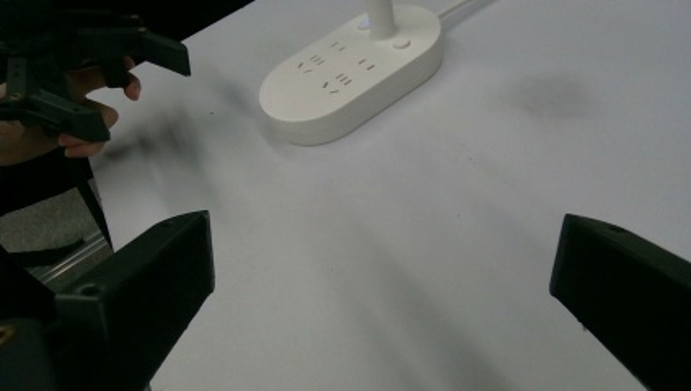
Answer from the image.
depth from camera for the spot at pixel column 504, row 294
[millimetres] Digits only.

199

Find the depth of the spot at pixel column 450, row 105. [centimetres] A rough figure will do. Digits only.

29

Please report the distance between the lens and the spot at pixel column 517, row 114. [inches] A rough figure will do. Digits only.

11

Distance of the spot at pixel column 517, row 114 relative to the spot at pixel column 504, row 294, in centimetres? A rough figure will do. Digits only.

14

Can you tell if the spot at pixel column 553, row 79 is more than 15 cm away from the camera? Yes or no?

yes

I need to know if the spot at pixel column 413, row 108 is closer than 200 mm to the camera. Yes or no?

no

